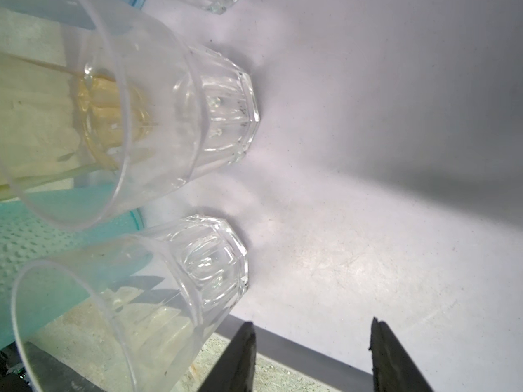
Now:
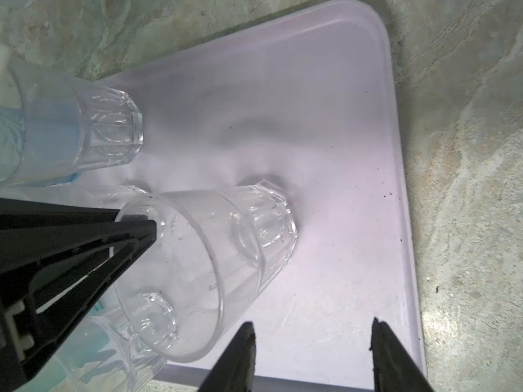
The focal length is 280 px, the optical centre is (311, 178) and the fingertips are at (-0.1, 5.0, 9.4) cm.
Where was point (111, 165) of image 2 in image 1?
[193, 5]
